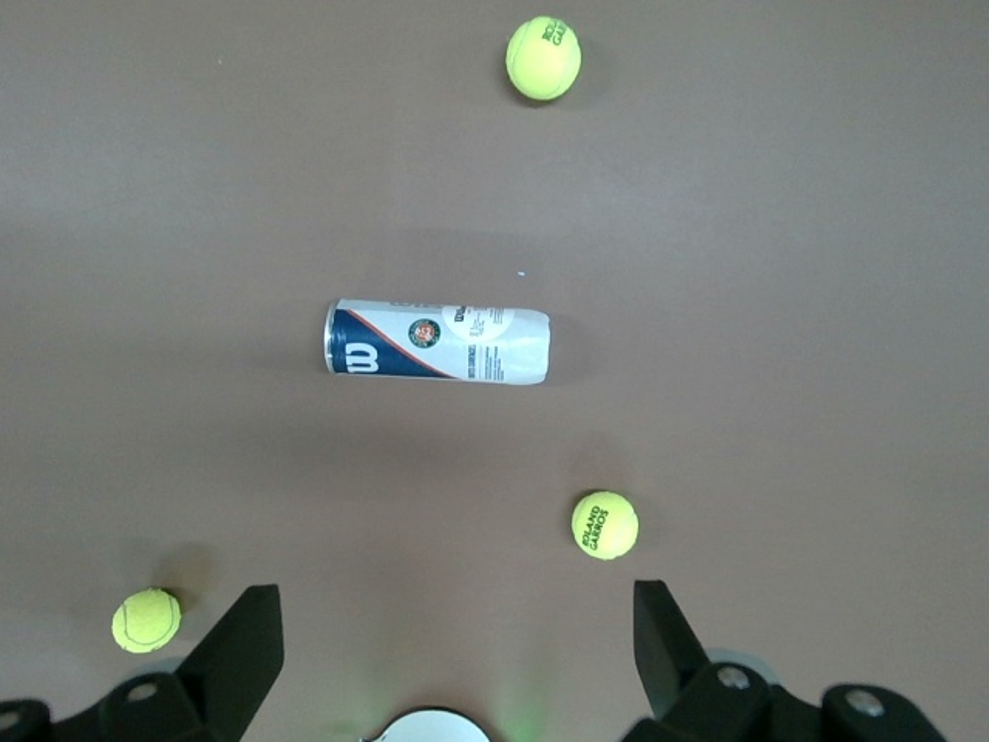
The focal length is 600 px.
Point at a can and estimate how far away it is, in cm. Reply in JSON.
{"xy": [373, 339], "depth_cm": 56.3}
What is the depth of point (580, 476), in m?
0.656
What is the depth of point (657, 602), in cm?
13.3
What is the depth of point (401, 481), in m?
0.663
